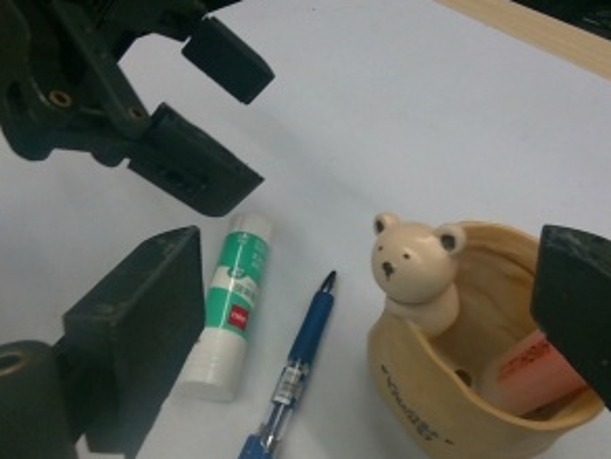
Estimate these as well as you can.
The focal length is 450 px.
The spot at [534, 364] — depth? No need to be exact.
6in
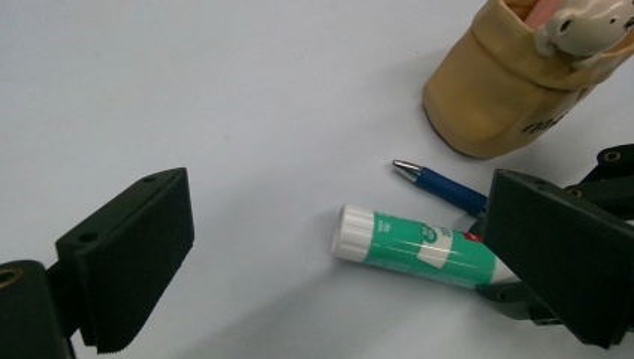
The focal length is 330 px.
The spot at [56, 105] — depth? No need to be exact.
7in
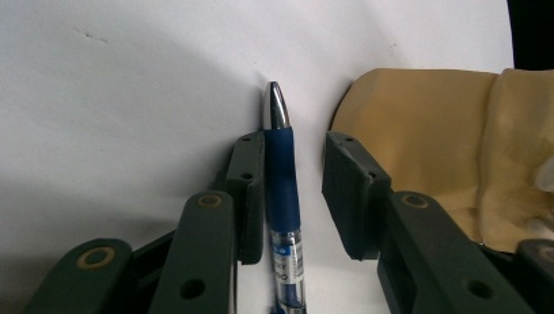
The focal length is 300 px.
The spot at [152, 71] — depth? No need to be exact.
3in
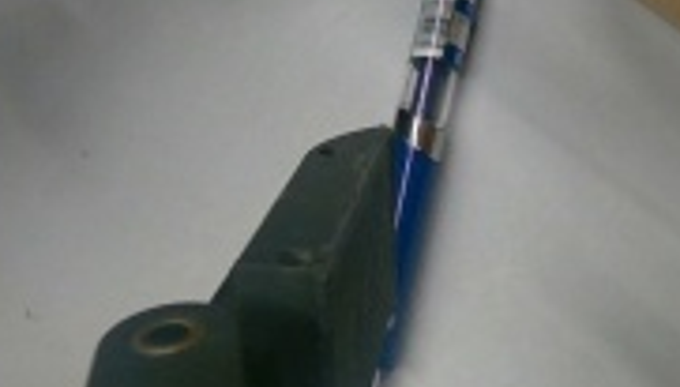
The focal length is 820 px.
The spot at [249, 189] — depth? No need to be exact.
8in
